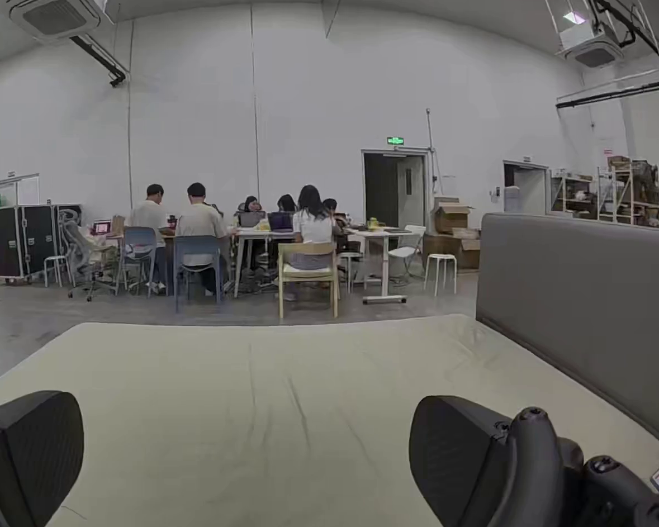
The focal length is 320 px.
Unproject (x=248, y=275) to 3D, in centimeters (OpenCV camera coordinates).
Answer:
(-117.4, 17.7, 453.3)

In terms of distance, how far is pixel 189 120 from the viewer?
527.5cm

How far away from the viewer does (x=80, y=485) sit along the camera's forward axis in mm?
403

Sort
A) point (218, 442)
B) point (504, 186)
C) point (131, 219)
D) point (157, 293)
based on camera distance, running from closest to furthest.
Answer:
1. point (218, 442)
2. point (131, 219)
3. point (157, 293)
4. point (504, 186)

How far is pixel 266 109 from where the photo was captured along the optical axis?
556.3cm

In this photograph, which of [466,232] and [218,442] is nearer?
[218,442]

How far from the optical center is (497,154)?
6.83 meters

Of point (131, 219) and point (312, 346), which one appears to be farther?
point (131, 219)

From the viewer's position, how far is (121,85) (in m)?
4.78

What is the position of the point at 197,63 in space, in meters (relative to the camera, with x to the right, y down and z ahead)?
(-2.413, -4.002, 5.088)

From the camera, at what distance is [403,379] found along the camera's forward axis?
0.99 m

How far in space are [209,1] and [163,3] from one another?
3.198 feet

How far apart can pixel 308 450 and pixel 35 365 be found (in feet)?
3.36

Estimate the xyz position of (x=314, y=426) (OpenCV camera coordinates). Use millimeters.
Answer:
(-20, 416, 751)

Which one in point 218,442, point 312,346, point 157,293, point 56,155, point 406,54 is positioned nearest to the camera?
point 218,442

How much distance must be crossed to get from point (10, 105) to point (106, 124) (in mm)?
3031

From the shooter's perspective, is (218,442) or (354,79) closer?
(218,442)

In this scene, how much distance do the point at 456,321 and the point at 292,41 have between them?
627.0 centimetres

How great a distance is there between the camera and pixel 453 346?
1.22 meters

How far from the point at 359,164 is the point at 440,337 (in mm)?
5339

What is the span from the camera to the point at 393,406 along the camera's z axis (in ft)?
2.78

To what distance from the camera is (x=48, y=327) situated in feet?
7.05

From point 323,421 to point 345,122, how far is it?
6086 mm
